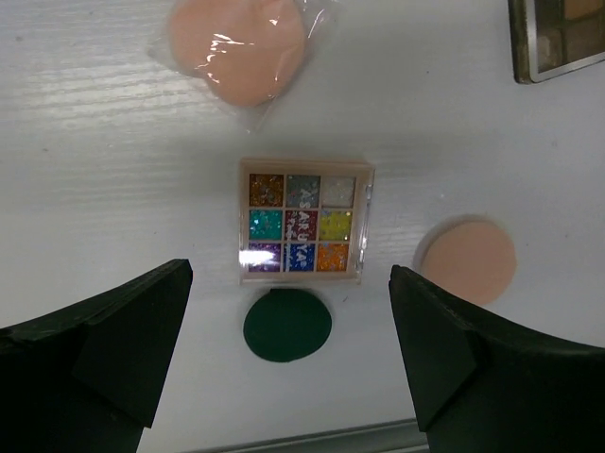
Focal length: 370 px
Locate the wrapped pink compact and estimate the distance from the camera (cm).
Answer: (241, 42), 16.2 centimeters
From the camera, how far is the spot at pixel (527, 303) in cm?
Answer: Around 24.8 centimeters.
Guess how far the spot at pixel (246, 260) is from the lens. (Unit: cm)
Answer: Around 20.9 centimeters.
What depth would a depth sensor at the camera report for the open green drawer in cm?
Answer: Not visible.
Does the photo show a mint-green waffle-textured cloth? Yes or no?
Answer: No.
